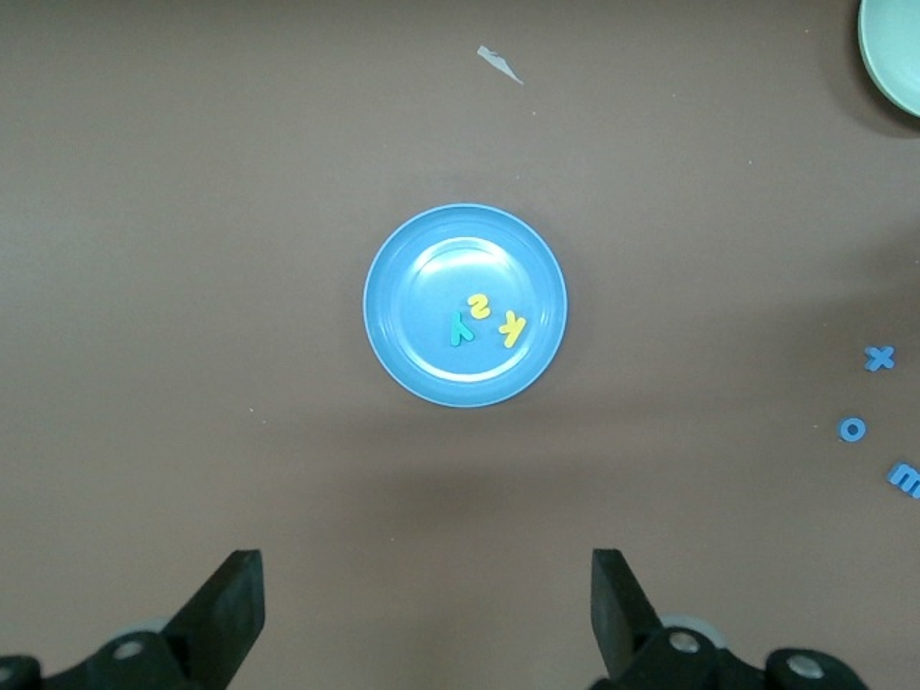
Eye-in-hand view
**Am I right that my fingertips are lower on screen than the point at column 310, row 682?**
no

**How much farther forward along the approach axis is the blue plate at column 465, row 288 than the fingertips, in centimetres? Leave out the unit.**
40.1

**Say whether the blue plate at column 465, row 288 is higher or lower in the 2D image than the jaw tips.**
higher

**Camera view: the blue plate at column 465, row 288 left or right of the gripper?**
right

